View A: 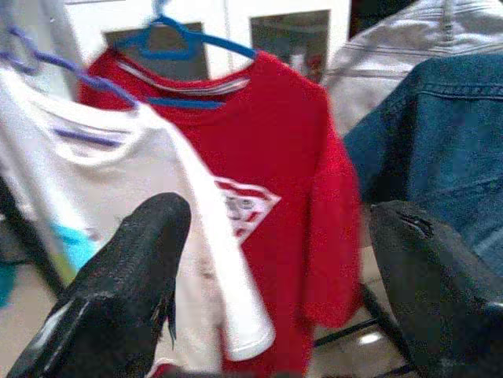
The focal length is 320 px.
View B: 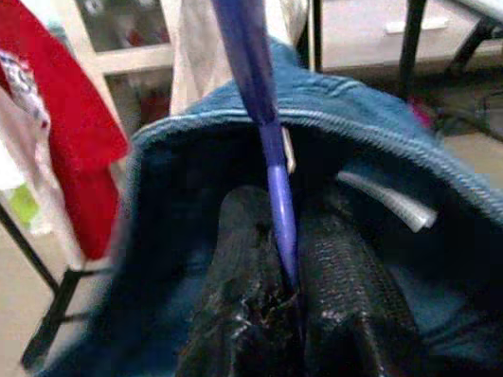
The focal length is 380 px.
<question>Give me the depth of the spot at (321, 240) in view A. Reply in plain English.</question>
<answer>The spot at (321, 240) in view A sits 0.360 m from the camera.</answer>
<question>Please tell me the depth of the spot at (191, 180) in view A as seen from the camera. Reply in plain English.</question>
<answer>The spot at (191, 180) in view A lies at roughly 0.312 m from the camera.</answer>
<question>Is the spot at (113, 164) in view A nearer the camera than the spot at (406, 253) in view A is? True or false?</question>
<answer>False.</answer>
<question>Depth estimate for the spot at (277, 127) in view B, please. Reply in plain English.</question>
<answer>In camera coordinates, the spot at (277, 127) in view B has a depth of 0.075 m.</answer>
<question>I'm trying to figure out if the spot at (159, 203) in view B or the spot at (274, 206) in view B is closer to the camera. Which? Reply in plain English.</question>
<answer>Between the spot at (159, 203) in view B and the spot at (274, 206) in view B, the one closer to the camera is the spot at (274, 206) in view B.</answer>
